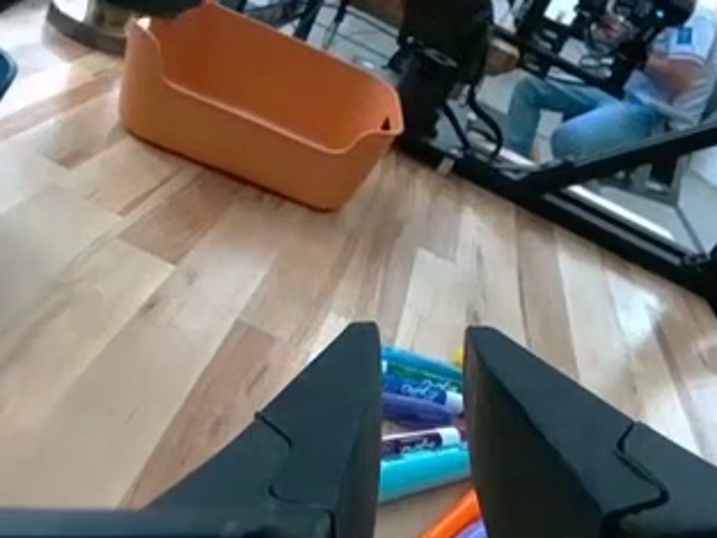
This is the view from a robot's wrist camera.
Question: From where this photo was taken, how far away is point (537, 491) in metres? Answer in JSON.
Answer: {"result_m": 0.076}

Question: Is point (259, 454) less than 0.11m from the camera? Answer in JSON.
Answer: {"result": true}

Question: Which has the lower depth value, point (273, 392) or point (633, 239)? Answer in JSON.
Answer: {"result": "point (273, 392)"}

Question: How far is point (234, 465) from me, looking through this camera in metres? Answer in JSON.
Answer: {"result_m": 0.066}

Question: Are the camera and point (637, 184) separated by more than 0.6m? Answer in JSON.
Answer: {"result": true}

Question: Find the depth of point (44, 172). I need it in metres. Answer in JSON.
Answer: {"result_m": 0.437}

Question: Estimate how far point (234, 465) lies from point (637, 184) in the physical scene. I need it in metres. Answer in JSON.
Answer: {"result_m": 0.861}

